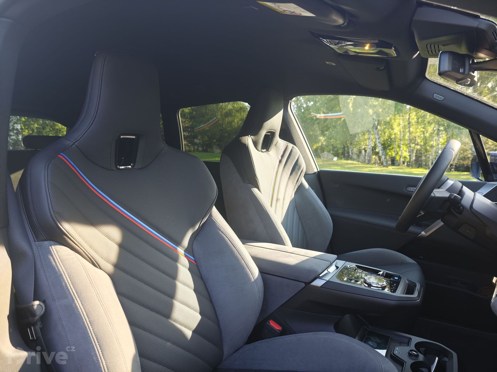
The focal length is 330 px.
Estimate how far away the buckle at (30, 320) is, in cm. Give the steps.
Endpoints: (32, 301), (32, 341)
Actual size ≈ 7.7 cm
Size in the image = 341 − 301 = 40 px
Depth = focal length × actual size / size in the image = 330 × 7.7 / 40 = 63.5 cm
